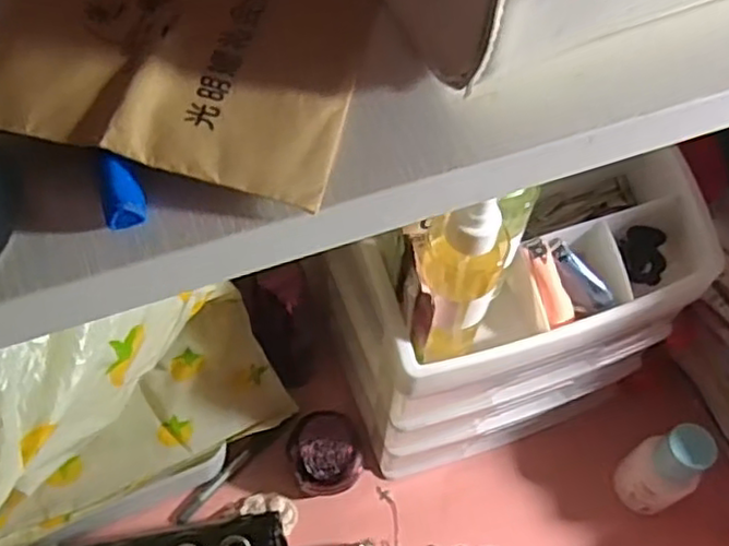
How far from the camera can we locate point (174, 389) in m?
0.510

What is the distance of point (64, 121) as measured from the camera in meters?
0.161

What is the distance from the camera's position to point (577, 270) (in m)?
0.462

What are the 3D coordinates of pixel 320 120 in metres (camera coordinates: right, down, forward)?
(-0.011, -0.037, 0.175)

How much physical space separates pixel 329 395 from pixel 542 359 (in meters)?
0.252

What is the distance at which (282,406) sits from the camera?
1.873 ft

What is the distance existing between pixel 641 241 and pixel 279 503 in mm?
355

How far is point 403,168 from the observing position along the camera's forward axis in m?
0.173

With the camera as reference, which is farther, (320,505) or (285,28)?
(320,505)

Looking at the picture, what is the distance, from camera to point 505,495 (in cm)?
62.0

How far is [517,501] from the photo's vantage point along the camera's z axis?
24.28 inches

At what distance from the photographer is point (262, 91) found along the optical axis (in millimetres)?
177

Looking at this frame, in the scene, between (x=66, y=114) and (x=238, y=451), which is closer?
(x=66, y=114)

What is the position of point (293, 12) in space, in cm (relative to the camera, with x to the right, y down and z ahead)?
(-1.9, -7.1, 19.3)

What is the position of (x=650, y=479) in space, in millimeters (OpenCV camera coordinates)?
(224, 162, 556)

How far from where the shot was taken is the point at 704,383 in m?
0.623

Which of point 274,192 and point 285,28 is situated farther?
point 285,28

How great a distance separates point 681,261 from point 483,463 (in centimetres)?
25.3

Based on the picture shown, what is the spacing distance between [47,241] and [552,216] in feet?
1.343

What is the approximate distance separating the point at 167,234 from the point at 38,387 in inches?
4.81

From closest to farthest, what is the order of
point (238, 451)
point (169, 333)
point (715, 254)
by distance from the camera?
point (169, 333)
point (715, 254)
point (238, 451)

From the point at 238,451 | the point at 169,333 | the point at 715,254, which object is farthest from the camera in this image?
the point at 238,451

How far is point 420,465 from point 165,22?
50.8 centimetres
